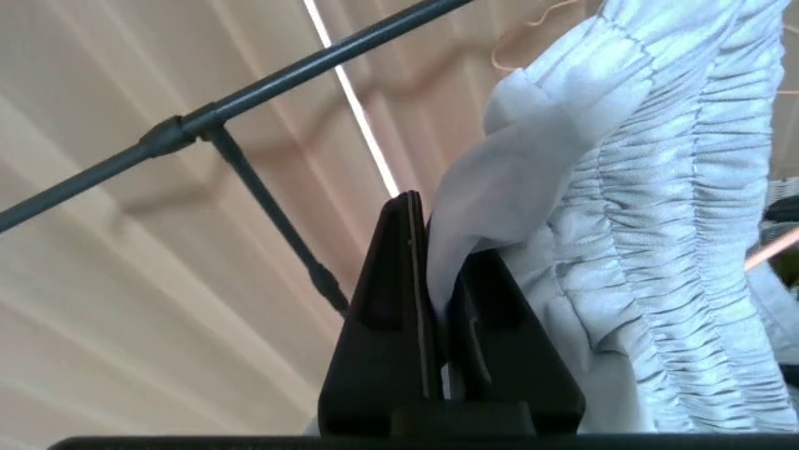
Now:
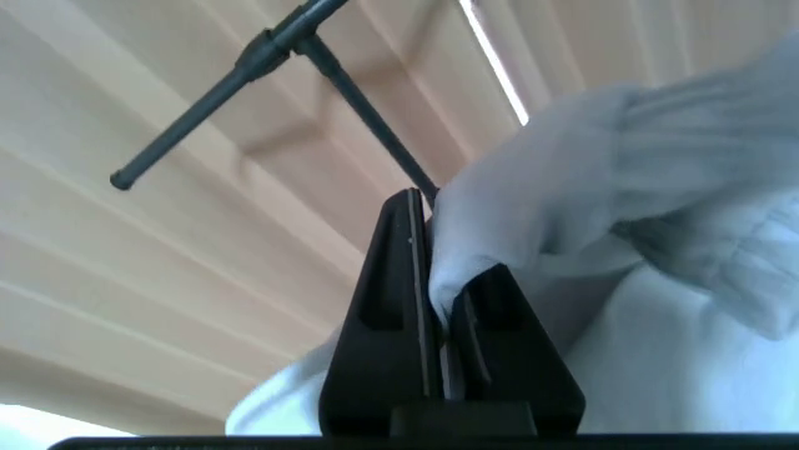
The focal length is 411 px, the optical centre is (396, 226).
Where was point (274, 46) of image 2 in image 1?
[181, 132]
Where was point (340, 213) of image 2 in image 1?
[222, 276]
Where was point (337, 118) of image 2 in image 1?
[229, 188]
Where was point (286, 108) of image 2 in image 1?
[179, 172]
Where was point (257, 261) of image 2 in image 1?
[120, 322]
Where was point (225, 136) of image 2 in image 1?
[108, 195]
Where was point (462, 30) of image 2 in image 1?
[352, 130]
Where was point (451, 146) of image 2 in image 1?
[336, 221]
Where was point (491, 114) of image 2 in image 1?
[373, 199]
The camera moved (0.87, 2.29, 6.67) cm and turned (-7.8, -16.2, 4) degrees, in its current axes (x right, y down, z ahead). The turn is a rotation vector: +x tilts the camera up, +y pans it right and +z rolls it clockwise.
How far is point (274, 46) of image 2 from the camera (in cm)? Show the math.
Same point in image 1: (181, 132)
Lens distortion: small
Corrected for the turn = (181, 132) rotated by (7.8, 16.2, -4) degrees = (301, 94)
Parallax in y = 94 − 46 = 48 px
Pixels from centre = 94 − 226 = -132 px
Depth = (focal length × move down − pixels from centre × move ahead) ÷ parallax = (411 × 2.29 − (-132) × 6.67) ÷ 48 = (941.19 − (-880.44)) ÷ 48 = 1821.63 ÷ 48 = 38.0 cm
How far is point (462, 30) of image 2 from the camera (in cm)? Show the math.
Same point in image 1: (352, 130)
Lens distortion: small
Corrected for the turn = (352, 130) rotated by (7.8, 16.2, -4) degrees = (461, 67)
Parallax in y = 67 − 30 = 37 px
Pixels from centre = 67 − 226 = -159 px
Depth = (focal length × move down − pixels from centre × move ahead) ÷ parallax = (411 × 2.29 − (-159) × 6.67) ÷ 37 = (941.19 − (-1060.53)) ÷ 37 = 2001.72 ÷ 37 = 54.1 cm
